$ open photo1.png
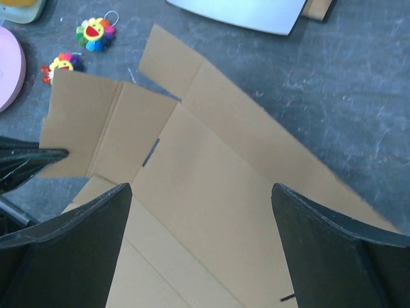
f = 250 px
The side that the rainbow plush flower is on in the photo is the left.
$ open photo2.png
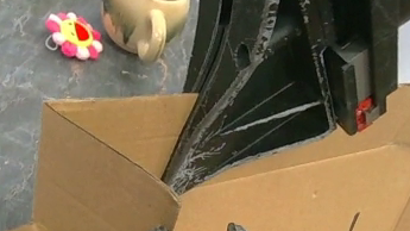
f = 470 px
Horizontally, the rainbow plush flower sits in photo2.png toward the left.
